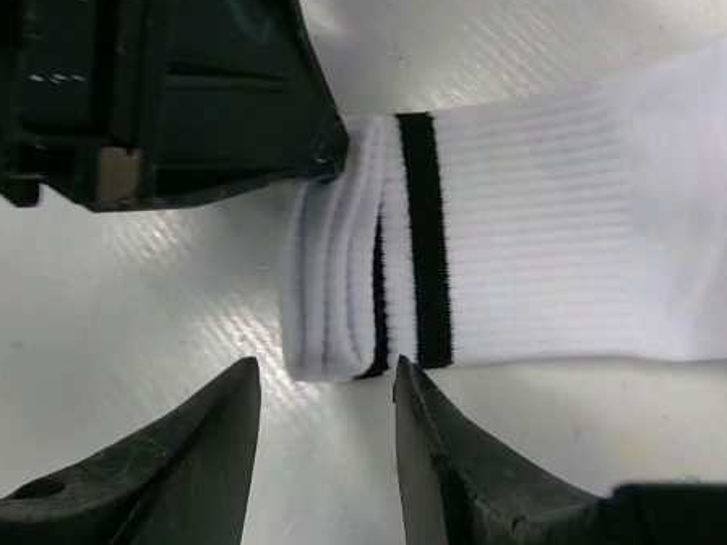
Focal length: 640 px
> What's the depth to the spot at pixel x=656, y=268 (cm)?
17.4 cm
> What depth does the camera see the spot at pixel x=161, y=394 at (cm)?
19.6 cm
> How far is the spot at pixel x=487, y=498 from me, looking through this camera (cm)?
7.3 cm
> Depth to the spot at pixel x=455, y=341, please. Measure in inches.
7.1 in
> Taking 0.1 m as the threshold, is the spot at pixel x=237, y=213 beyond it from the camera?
Yes
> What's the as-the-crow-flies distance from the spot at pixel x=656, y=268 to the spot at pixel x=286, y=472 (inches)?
4.7 in
